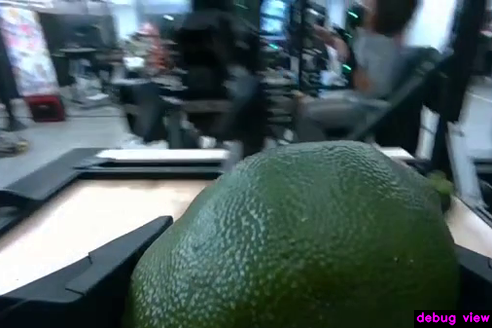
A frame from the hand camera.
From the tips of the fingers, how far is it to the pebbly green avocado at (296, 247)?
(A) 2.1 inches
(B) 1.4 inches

(A)

